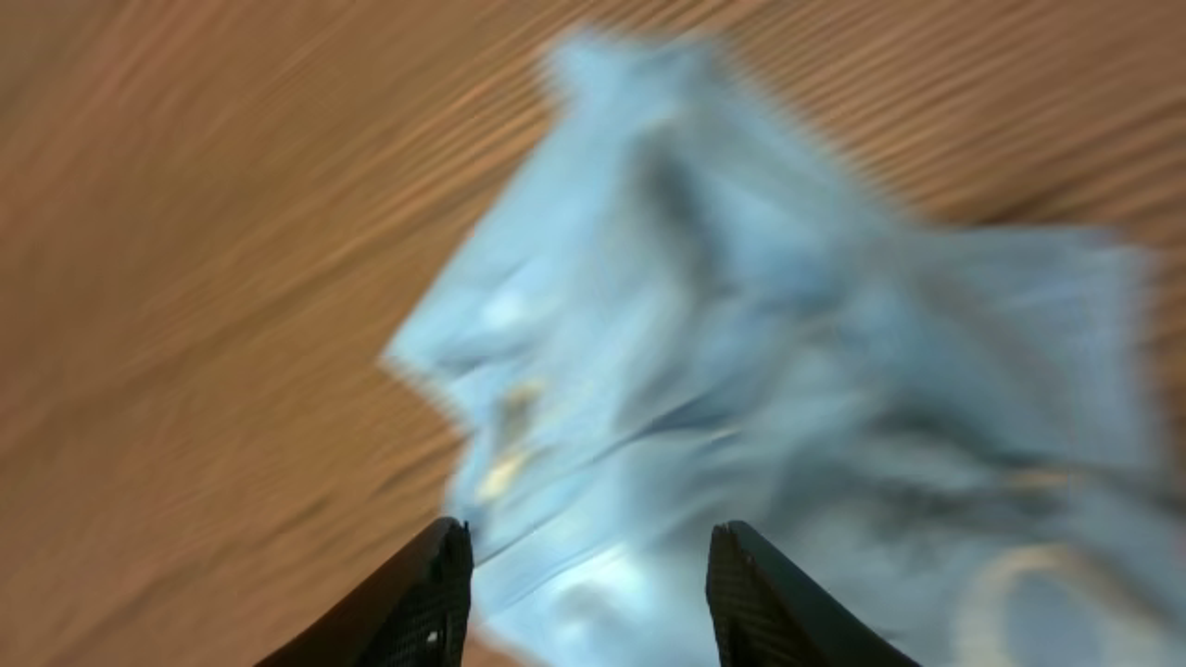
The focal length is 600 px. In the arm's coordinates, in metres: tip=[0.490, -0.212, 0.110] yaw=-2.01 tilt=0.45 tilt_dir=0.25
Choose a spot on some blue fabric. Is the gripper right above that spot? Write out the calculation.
Blue fabric: pixel (710, 349)
Where the gripper would land: (689, 407)
Offset right in the picture ≈ 0.007 m
Offset up in the picture ≈ 0.021 m
Picture right, in the arm's axes = (cos(yaw), sin(yaw)) = (cos(-2.01), sin(-2.01)) = (-0.425, -0.905)
Picture up, in the arm's axes = (-sin(yaw), cos(yaw)) = (0.905, -0.425)
Move = offset right * picture right + offset up * picture up = 0.007 * (-0.425, -0.905) + 0.021 * (0.905, -0.425) = (0.016, -0.015) m
Goal = tip + move = (0.490, -0.212) + (0.016, -0.015) = (0.506, -0.227) m
Distance to move = sqrt(0.016^2 + (-0.015)^2) = 0.022 m
Lined up (within 0.02 m)? 0.022 >= 0.02, so no
